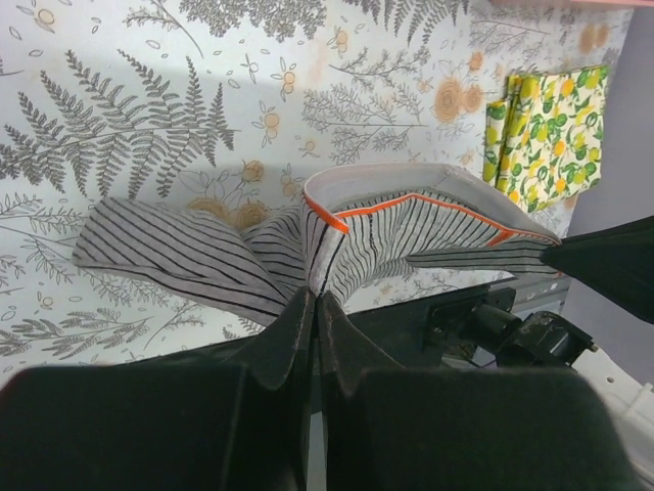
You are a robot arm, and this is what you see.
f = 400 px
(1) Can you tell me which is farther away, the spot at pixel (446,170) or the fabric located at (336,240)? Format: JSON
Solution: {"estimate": "spot at pixel (446,170)"}
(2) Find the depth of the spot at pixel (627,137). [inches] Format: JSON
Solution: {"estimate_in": 25.2}
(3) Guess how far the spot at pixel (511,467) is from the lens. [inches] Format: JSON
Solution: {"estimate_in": 1.1}
